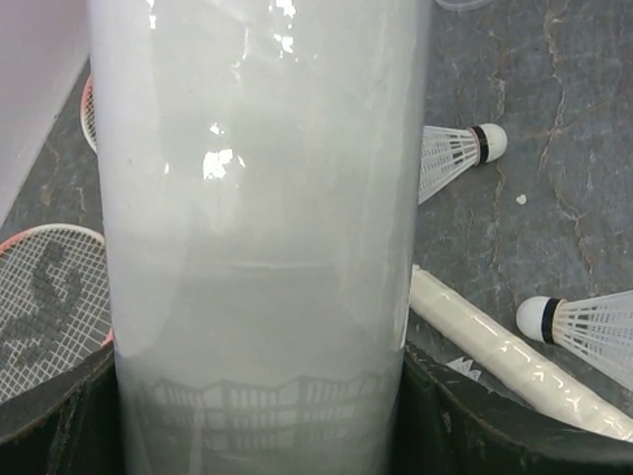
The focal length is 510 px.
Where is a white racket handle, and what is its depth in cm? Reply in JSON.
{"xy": [527, 371], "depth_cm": 28.0}
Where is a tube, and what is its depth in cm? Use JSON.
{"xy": [258, 88], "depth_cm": 7.6}
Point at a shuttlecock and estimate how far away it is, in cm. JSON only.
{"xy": [621, 332], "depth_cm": 25.9}
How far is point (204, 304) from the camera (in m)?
0.084
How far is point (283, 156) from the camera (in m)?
0.079
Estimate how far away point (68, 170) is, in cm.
58.7
